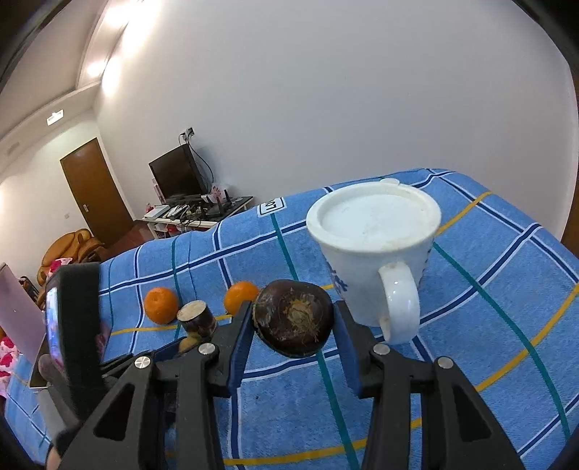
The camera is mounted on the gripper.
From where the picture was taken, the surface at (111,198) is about 312 cm away.
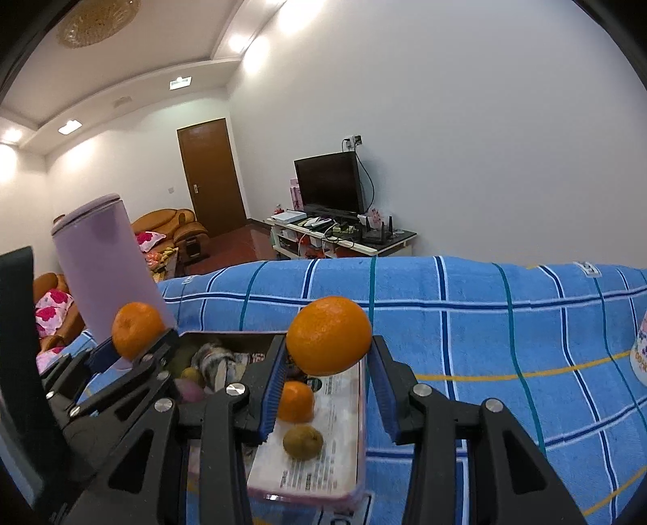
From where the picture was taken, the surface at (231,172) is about 388 cm away.
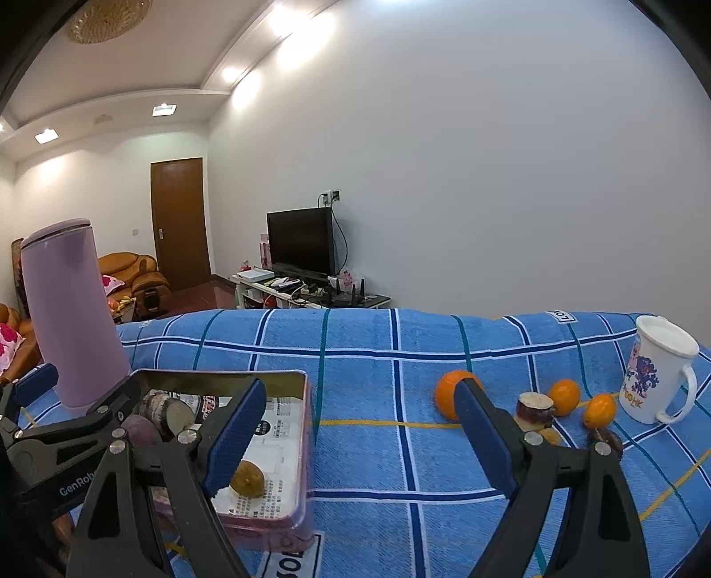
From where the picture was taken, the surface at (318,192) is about 183 cm away.
